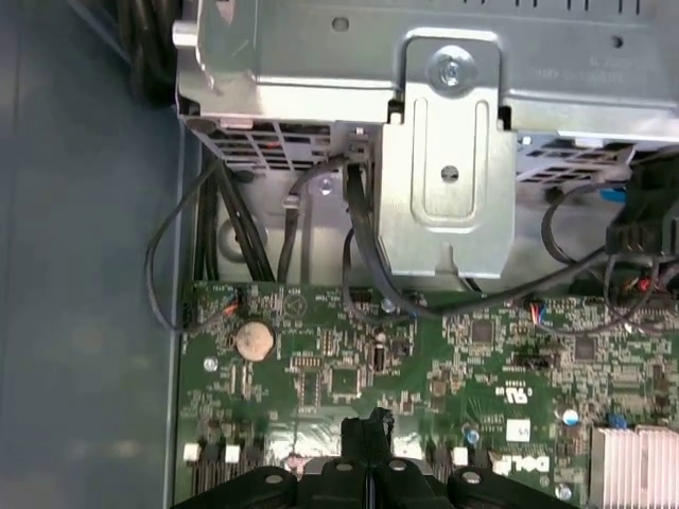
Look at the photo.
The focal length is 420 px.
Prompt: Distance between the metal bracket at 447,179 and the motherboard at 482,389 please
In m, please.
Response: 0.135

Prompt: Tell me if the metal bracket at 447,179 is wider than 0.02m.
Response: Yes.

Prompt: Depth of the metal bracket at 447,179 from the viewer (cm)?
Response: 14.8

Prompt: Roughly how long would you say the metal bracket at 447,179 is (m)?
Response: 0.081

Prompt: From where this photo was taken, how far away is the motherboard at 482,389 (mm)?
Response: 230

